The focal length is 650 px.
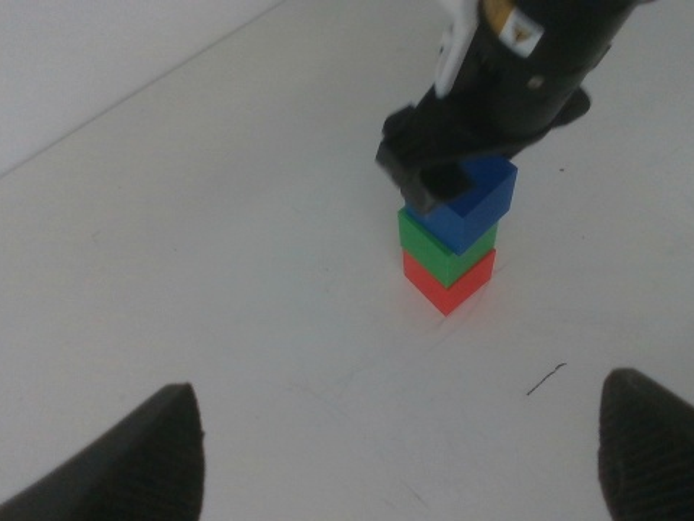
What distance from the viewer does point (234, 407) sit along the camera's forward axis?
50.5cm

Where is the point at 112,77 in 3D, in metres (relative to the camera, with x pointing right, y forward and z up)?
(-0.219, 0.633, 0.171)

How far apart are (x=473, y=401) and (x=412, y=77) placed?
1.076 feet

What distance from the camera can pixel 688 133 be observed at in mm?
554

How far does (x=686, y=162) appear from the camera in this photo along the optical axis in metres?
0.541

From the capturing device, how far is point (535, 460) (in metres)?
0.451

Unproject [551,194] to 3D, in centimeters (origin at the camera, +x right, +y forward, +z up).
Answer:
(17.5, 54.9, 5.6)

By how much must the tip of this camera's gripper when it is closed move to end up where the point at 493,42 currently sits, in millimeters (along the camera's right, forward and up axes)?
(51, 158, 122)

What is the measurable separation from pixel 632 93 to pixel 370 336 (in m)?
0.329

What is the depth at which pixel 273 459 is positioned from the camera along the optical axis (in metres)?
0.482

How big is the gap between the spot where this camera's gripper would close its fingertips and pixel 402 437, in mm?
371

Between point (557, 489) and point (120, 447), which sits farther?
point (557, 489)

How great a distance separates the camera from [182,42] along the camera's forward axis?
651 millimetres

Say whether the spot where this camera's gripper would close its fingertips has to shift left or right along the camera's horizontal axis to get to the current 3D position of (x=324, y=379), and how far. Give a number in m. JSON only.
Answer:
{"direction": "left", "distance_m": 0.029}

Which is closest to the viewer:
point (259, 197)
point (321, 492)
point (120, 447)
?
point (120, 447)

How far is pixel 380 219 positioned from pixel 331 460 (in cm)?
20.6

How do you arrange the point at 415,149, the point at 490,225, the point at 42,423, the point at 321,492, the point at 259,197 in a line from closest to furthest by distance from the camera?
the point at 415,149 < the point at 490,225 < the point at 321,492 < the point at 42,423 < the point at 259,197

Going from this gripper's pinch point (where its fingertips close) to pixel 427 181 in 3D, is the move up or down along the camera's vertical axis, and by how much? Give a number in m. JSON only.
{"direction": "up", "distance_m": 0.070}

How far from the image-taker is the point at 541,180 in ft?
1.828

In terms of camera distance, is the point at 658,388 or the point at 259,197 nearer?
the point at 658,388

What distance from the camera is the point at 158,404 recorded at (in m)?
0.108

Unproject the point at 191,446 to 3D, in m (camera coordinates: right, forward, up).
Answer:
(-0.026, 0.114, -0.032)

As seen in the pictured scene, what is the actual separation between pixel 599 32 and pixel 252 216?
1.262 ft

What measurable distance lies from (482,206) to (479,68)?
0.349 ft

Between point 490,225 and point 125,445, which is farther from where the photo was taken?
point 490,225

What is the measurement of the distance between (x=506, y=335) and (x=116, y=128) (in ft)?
1.417

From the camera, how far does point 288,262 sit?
559 millimetres
